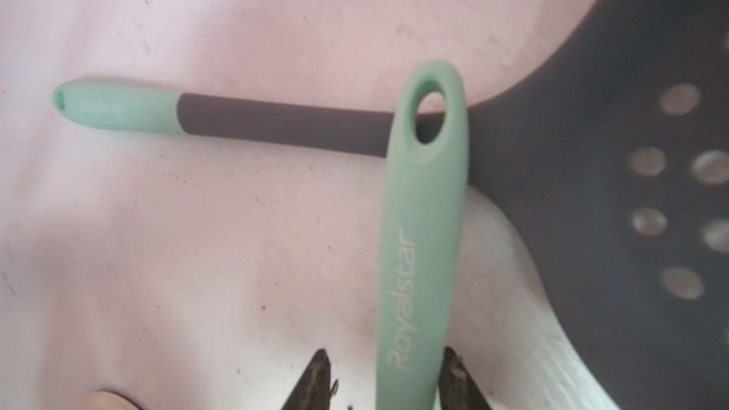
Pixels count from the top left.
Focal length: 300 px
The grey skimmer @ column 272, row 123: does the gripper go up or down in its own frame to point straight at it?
Up
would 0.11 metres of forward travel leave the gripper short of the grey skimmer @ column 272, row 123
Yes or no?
No
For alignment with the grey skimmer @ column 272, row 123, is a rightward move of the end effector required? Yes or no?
No
